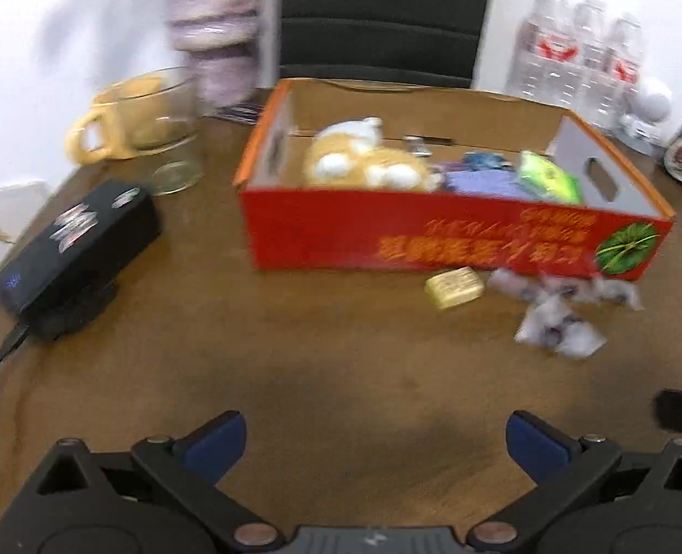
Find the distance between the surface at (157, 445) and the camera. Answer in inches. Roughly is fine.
4 inches
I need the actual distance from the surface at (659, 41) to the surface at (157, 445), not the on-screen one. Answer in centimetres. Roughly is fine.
80 centimetres
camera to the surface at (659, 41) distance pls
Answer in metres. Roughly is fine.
0.44 metres
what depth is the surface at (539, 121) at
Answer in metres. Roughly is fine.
0.42 metres
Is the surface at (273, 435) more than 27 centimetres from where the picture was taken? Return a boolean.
false
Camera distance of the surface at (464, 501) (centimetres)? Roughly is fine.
17 centimetres
